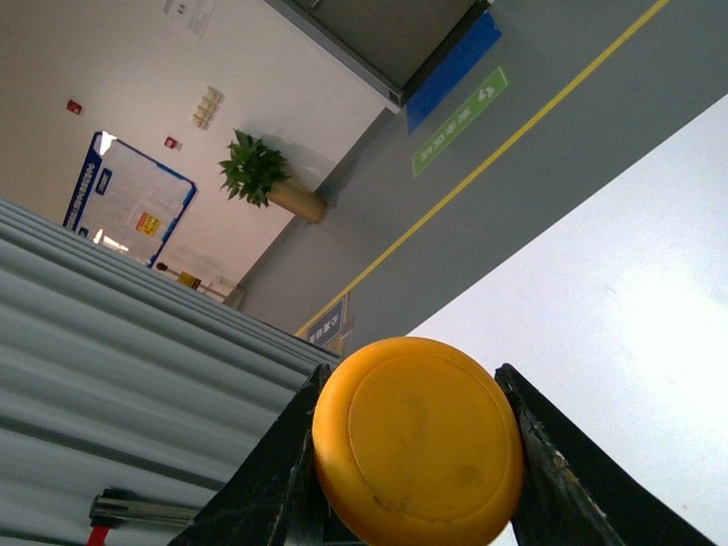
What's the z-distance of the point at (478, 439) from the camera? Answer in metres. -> The depth is 0.078 metres.
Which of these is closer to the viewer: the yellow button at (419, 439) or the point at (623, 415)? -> The yellow button at (419, 439) is in front.
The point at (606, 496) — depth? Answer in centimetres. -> Looks like 6.3 centimetres.
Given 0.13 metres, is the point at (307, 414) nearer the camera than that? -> yes
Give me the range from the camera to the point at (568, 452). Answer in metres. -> About 0.071 metres.
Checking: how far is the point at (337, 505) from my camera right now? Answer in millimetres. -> 72 millimetres.
